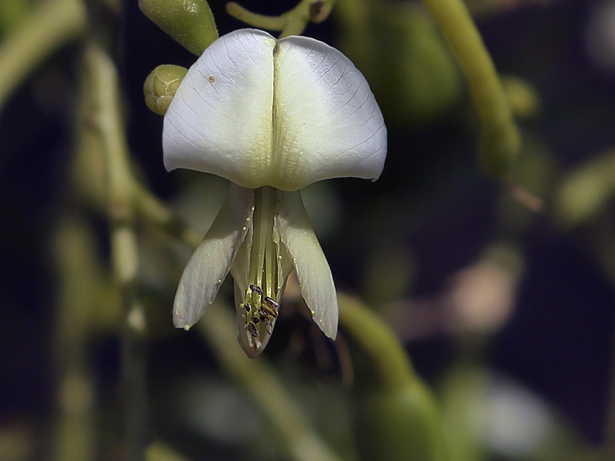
> I need the width of the white flower at (268, 169). Answer in cm. Answer in JSON.
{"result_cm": 1.0}
> depth of the wing petal at (213, 258)
Answer in cm. Answer in JSON.
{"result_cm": 7.0}
> Figure out the length of the white flower at (268, 169). Answer in cm. Answer in JSON.
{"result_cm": 1.5}
